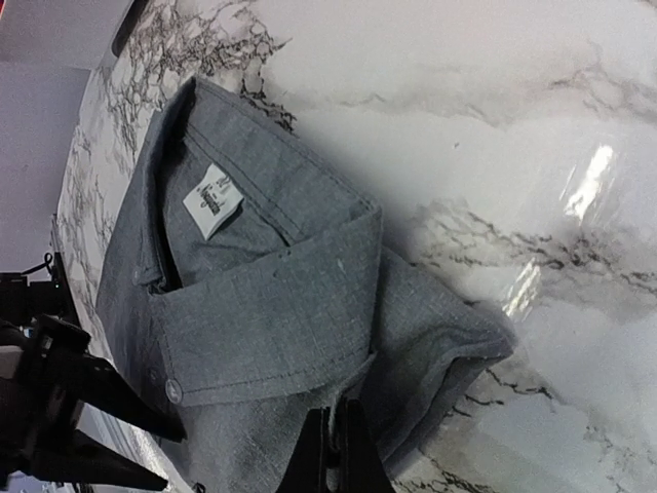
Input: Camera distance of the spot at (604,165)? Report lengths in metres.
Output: 0.08
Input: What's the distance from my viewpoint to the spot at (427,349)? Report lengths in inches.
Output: 4
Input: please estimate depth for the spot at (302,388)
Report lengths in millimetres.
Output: 118
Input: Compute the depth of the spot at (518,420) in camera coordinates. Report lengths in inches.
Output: 4
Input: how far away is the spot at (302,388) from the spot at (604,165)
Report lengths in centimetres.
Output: 13
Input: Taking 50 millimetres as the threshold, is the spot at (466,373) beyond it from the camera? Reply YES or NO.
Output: YES.
